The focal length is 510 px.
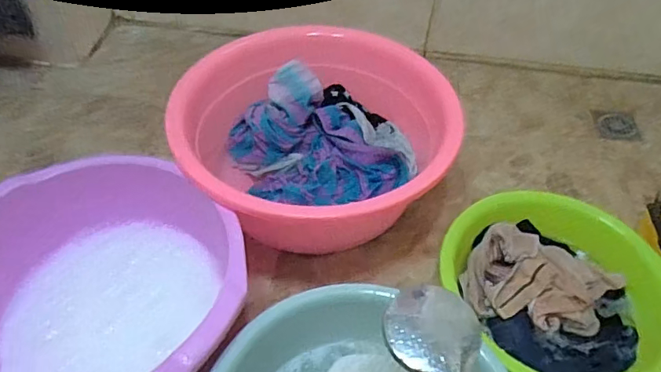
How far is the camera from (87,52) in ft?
3.639

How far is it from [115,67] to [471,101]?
79.0 centimetres

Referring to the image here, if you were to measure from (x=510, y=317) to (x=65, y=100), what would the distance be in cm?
93.5

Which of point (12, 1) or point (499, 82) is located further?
point (499, 82)

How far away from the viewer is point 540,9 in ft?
3.572

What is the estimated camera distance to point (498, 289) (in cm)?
75.3

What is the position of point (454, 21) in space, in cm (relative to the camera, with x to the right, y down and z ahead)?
(27.9, -36.8, 113.7)

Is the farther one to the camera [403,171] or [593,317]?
[403,171]

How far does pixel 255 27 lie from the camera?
48.84 inches

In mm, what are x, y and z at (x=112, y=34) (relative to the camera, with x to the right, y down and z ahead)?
(-514, -357, 1199)

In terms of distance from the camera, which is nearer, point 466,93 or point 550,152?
point 550,152

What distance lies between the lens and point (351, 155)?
91.0cm

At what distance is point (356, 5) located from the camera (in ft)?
3.786

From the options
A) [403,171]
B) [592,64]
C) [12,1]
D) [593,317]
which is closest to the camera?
[593,317]

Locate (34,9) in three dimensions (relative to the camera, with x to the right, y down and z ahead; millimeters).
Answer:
(-590, -352, 1014)

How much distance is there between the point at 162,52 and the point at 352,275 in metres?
0.705

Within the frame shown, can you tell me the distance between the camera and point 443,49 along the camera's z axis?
1.195 metres

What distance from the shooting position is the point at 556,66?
1177 millimetres

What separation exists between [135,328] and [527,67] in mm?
1011

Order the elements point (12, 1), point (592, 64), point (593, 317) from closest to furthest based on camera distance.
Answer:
point (593, 317), point (12, 1), point (592, 64)

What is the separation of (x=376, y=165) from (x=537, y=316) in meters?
0.357

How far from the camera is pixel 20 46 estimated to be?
1051 mm

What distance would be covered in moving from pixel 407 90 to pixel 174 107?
40.9cm
